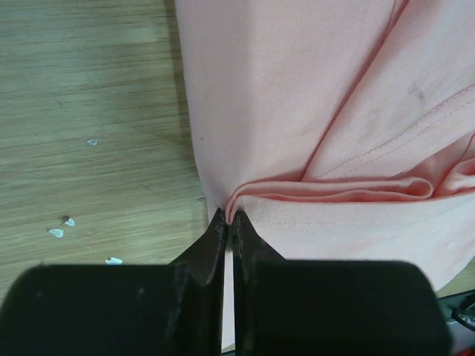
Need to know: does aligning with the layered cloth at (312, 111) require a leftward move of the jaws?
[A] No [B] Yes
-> A
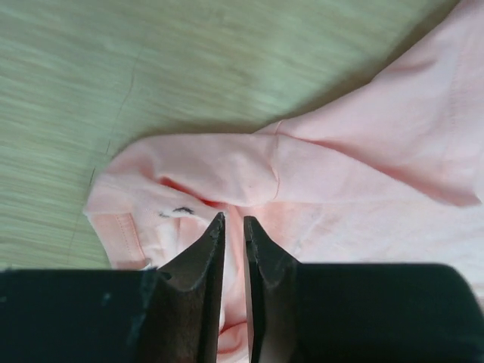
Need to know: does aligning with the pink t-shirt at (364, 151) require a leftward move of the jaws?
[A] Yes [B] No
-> B
